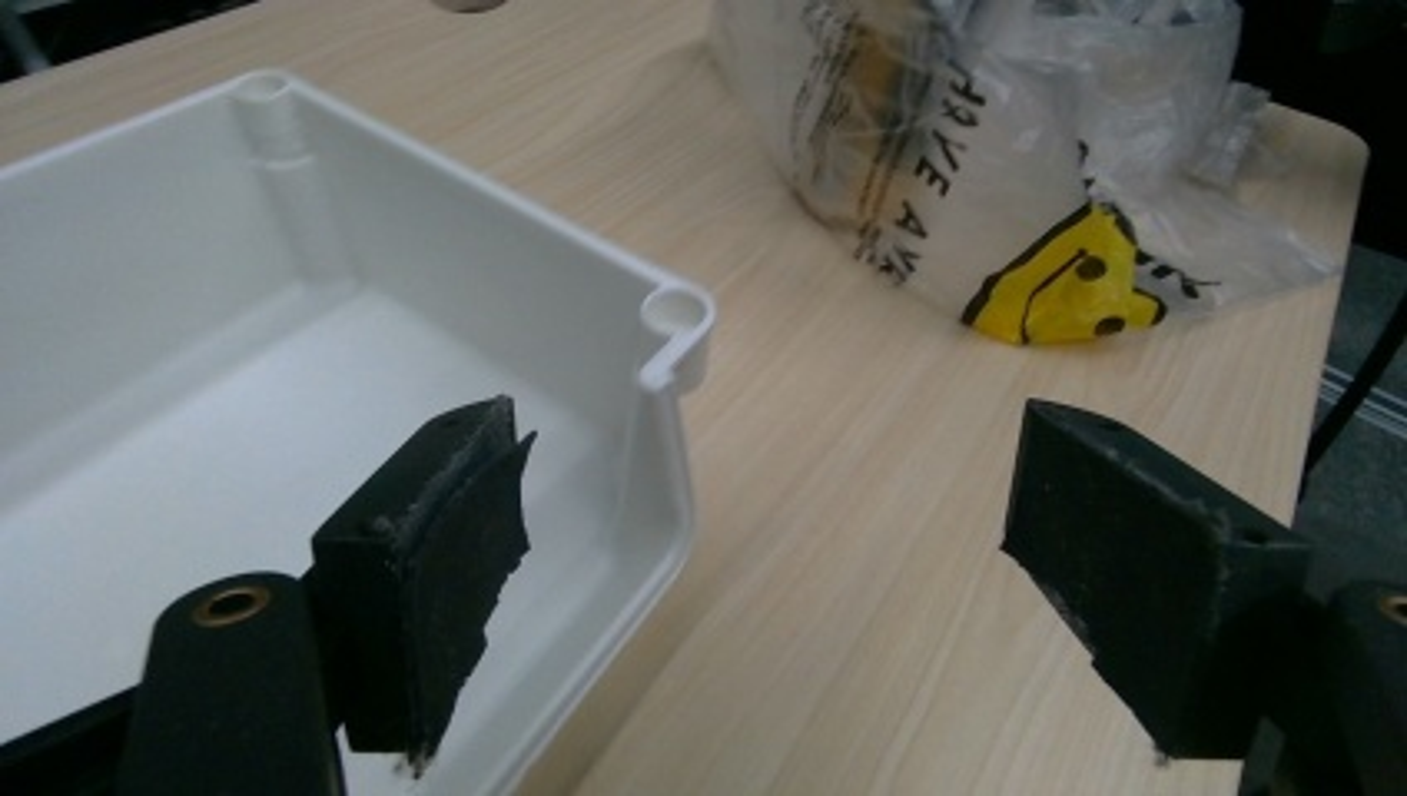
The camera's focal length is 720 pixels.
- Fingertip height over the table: 12 cm
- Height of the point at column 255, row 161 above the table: 5 cm
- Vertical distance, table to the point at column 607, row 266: 7 cm
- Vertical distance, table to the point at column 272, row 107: 7 cm
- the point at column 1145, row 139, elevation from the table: 2 cm
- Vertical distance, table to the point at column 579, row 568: 0 cm
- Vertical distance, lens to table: 21 cm
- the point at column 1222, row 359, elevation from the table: 0 cm
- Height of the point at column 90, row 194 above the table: 6 cm
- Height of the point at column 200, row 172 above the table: 6 cm
